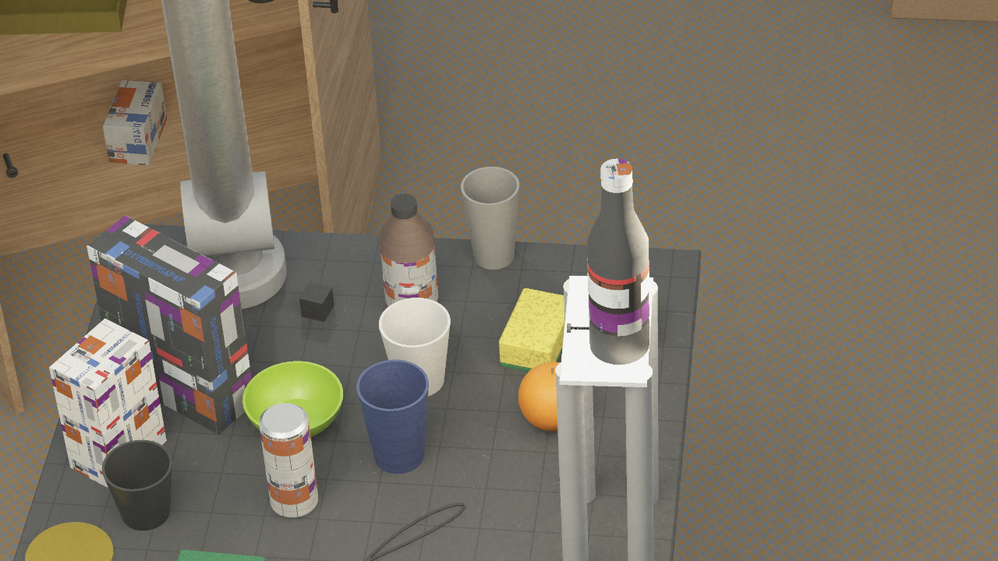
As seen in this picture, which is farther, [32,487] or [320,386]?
[32,487]

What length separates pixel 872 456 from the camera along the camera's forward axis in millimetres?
4095

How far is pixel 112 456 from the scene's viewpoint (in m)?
3.057

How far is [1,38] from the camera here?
437.2 cm

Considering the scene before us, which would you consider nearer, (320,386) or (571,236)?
(320,386)

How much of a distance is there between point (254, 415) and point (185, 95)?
373 mm

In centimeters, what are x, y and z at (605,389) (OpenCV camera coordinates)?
(12.2, 12.4, 320.2)

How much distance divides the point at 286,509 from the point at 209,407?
168 mm

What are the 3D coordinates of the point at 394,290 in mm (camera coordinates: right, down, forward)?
(-121, 11, 3264)

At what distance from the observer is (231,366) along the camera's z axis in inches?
123.58

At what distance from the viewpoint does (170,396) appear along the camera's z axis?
3.191 meters

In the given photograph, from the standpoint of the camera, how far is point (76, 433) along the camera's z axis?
3.088 m

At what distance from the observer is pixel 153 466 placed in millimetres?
3081

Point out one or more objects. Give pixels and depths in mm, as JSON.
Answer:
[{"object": "cup", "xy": [395, 413], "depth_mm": 3037}, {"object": "bottle", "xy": [408, 253], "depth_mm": 3219}]

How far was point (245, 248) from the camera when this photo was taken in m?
3.281

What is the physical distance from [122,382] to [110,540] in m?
0.174

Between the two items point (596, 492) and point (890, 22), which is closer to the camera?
point (596, 492)

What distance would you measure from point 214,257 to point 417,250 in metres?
0.256
